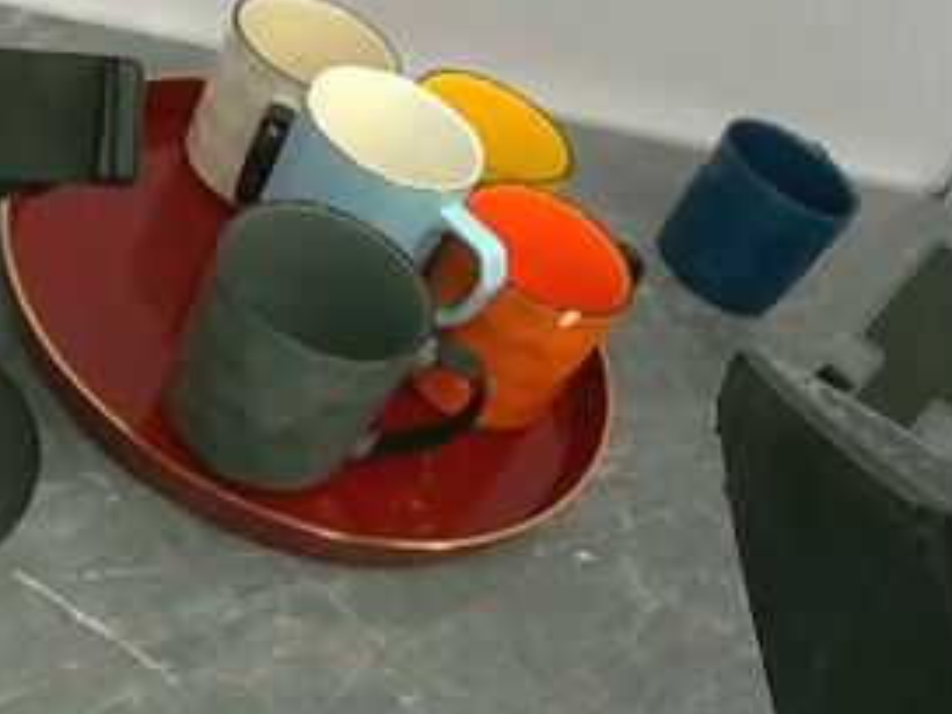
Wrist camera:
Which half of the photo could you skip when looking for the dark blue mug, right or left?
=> left
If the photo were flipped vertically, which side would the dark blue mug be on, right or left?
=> right
